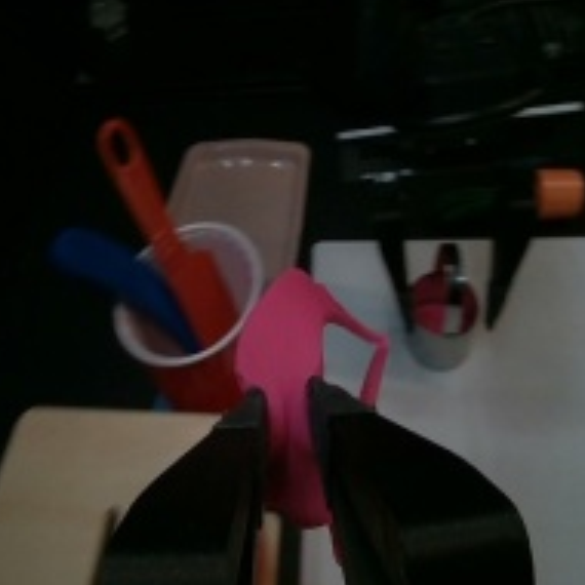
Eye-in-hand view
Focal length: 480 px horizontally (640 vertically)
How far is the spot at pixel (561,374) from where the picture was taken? Somewhere near 39 centimetres.
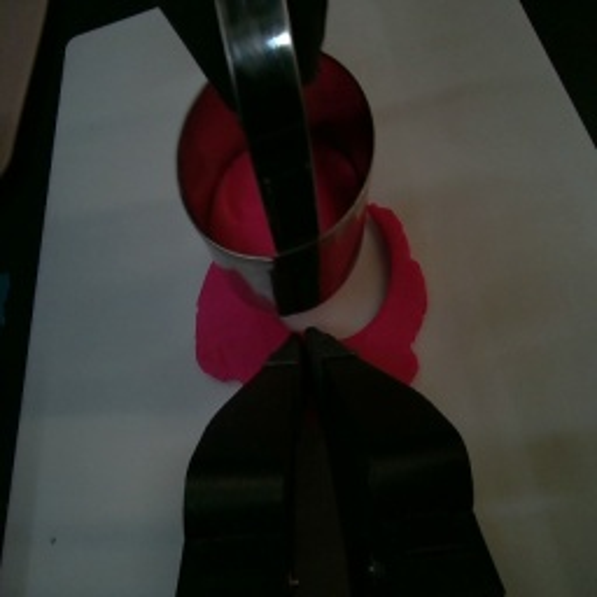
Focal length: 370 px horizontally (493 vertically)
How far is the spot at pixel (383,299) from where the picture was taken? Somewhere near 14 centimetres.
